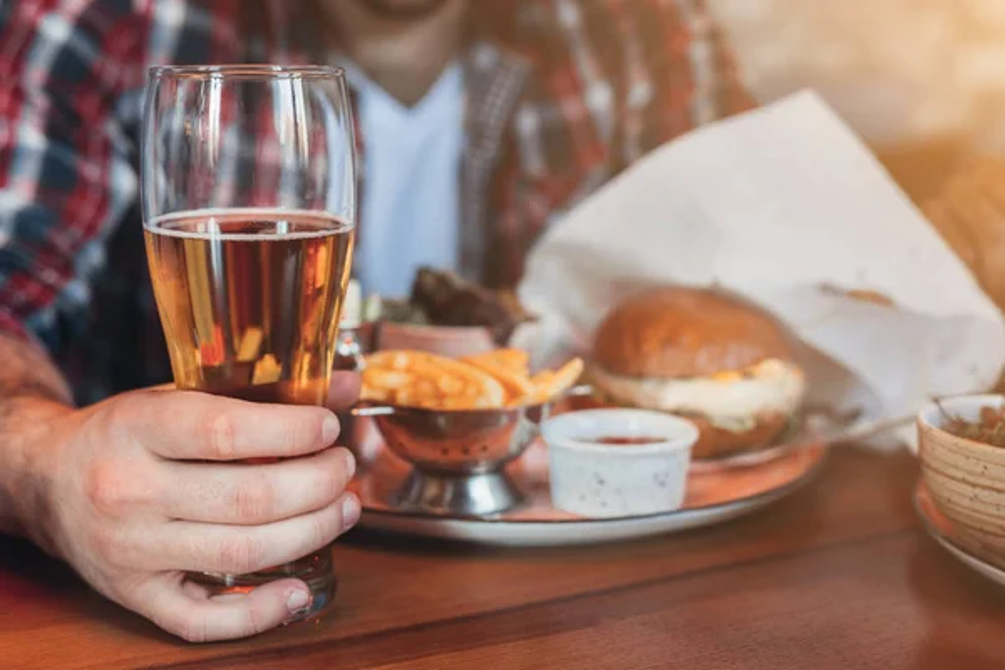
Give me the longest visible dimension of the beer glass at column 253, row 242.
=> Roughly 21.9 cm
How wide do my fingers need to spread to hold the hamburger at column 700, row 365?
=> Roughly 11.3 cm
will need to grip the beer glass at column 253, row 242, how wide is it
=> Roughly 8.2 cm
